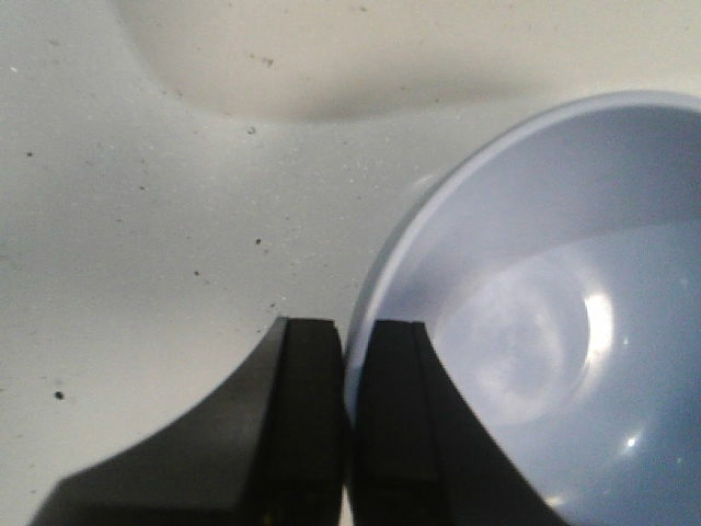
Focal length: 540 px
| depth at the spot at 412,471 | 7.3 cm. |
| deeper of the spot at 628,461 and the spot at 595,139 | The spot at 628,461. |
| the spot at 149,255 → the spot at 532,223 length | 12.6 cm. |
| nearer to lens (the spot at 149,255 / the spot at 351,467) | The spot at 351,467. |
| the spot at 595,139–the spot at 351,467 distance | 10.4 cm. |
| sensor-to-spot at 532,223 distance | 16.2 cm. |
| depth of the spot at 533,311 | 17.6 cm. |
